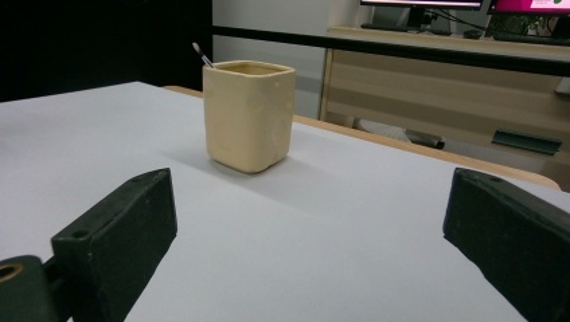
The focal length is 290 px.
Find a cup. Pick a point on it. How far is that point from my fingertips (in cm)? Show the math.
Where the fingertips would meet: at (307, 183), depth ≈ 11.2 cm
Cup: at (248, 86), depth ≈ 27.4 cm
Forward = object depth - fingertip depth = 27.4 - 11.2 = 16.2 cm
Right of the fingertips ≈ -4.3 cm
Down from the fingertips ≈ -7.9 cm
Total distance = √(forward² + right² + down²) = √(16.2² + (-4.3)² + (-7.9)²) = 18.5 cm
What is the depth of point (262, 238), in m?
0.24
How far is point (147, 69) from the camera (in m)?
1.56
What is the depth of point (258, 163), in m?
0.31
